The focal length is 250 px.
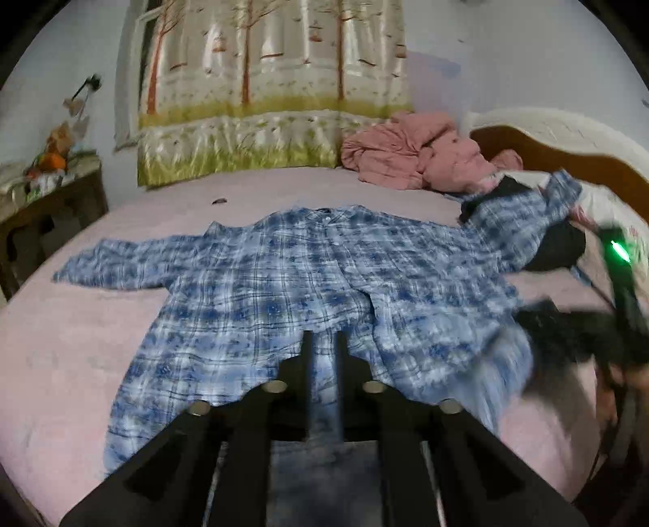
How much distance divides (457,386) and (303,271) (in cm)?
28.6

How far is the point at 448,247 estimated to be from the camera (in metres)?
0.49

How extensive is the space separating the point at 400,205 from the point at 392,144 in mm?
480

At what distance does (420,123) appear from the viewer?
0.93m

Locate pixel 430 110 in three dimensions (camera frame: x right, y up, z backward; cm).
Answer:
(64.6, 99.4, -117.9)

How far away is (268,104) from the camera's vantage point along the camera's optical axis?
105.9 cm

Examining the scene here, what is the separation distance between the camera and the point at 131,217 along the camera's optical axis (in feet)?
2.32

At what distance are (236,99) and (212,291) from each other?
1.22 m

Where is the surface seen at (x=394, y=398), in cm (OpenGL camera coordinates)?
(2.2, -3.8, -6.7)

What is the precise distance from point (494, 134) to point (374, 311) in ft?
4.58

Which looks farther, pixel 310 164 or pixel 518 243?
pixel 310 164

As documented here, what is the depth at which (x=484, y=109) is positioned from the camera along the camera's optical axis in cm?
105.2

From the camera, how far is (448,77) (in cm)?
106.8

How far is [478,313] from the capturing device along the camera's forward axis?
303 millimetres

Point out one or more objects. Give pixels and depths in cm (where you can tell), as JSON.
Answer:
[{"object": "shirt", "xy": [308, 284], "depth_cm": 36.9}, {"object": "bed", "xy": [60, 365]}]

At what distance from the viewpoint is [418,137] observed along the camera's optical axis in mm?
936

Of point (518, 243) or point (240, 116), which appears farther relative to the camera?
point (240, 116)

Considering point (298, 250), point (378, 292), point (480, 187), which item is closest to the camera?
point (378, 292)
